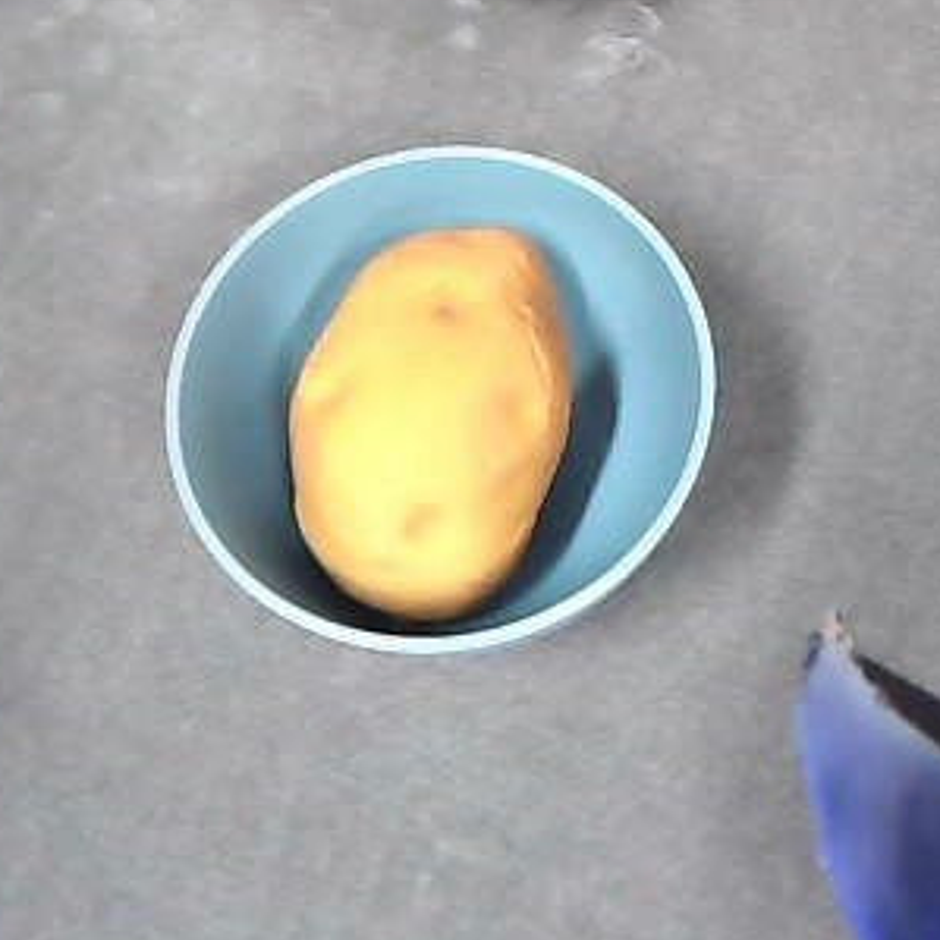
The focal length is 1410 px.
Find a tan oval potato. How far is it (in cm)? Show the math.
Position in the image: (429, 419)
Opposite edges: (360, 597), (501, 231)
Span in the image = sqrt((501 - 360)^2 + (597 - 231)^2) = 392 px
Real span: about 9.1 cm
Depth = focal length * real span / span in the image = 1410 * 9.1 / 392 = 32.7 cm
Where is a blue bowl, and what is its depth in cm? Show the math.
Position in the image: (646, 372)
Opposite edges: (168, 400), (715, 400)
Span in the image = 715 - 168 = 547 px
Real span: about 12.0 cm
Depth = focal length * real span / span in the image = 1410 * 12.0 / 547 = 30.9 cm
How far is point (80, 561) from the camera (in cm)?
36.9
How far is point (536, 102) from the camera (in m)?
0.403
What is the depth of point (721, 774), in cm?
31.9
